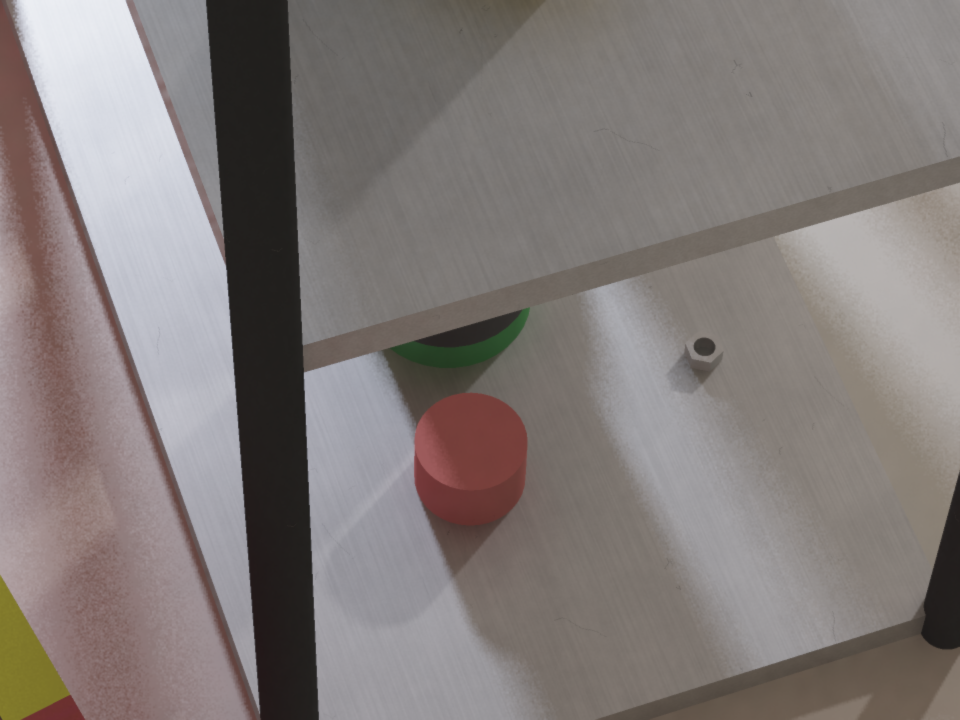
How far is the spot at pixel <448, 345> from me, looking through this camera, in feet?
4.4 ft
How far is the spot at pixel <209, 126> from me, looking through this camera, in feet?
3.4 ft
How far is the spot at pixel <702, 673> from me, looking through this camera, in feet?
4.2 ft
How far is the cap at <470, 458> from me, looking through this camera, in feet?
4.2 ft
How far is the spot at pixel <329, 609> from me, looking through this camera, in feet?
4.2 ft
How far is the spot at pixel <196, 194> from me, looking through this camera, in feet?
4.5 ft
what depth is the spot at pixel <355, 536> at
Report lengths in feet.
4.3 ft
